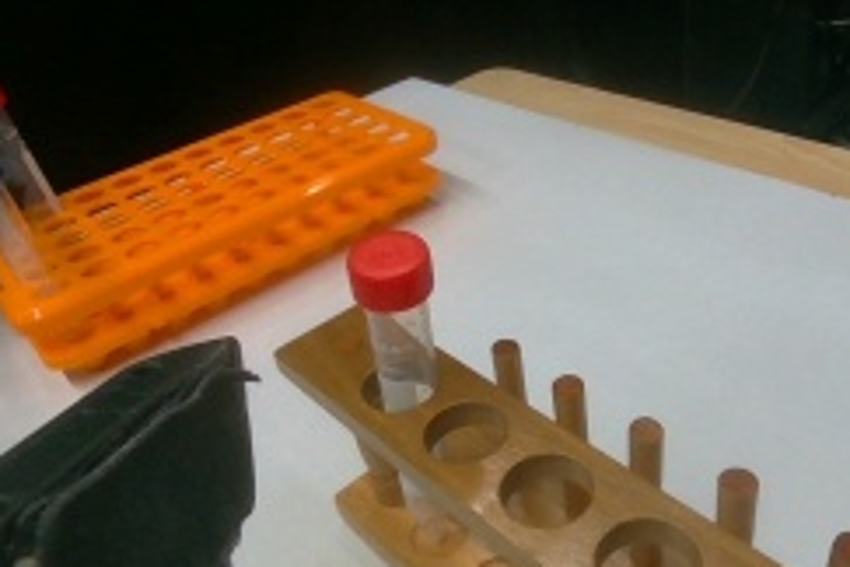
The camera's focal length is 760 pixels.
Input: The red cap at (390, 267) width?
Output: 2.0 cm
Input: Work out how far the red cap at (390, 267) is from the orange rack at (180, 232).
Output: About 26.0 cm apart.
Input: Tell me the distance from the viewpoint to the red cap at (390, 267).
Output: I'd estimate 18.2 cm.
